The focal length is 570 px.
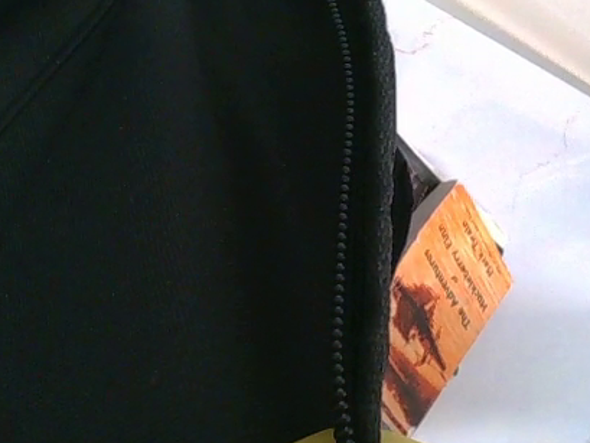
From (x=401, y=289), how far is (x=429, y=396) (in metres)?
0.082

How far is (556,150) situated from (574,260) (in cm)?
12.0

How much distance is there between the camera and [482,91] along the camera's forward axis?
0.541 metres

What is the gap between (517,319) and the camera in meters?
0.498

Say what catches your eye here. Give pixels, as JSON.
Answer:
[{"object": "backpack", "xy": [59, 194]}]

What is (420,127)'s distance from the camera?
48.1 centimetres

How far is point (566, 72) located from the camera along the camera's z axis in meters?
0.643

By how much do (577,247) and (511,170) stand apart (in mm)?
125

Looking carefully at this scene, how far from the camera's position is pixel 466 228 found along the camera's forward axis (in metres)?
0.424

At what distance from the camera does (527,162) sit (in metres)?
0.559

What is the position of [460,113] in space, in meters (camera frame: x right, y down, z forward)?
(0.153, -0.100, 0.516)

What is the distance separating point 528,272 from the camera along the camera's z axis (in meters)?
0.522

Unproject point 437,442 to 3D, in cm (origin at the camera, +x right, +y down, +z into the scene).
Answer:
(10.9, 16.9, 41.9)

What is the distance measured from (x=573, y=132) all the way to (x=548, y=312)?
0.223 metres

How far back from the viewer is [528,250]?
529 mm
